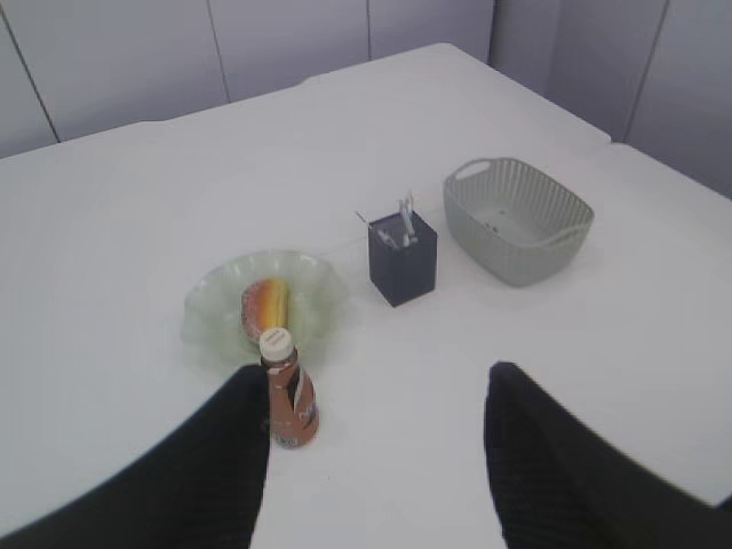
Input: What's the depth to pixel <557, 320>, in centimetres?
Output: 76.3 cm
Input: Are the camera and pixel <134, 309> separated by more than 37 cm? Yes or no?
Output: Yes
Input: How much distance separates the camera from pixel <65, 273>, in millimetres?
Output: 887 mm
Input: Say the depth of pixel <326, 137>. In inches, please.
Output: 45.4 in
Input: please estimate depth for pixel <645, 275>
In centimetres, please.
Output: 82.1 cm
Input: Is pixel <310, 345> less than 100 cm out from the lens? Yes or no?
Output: Yes
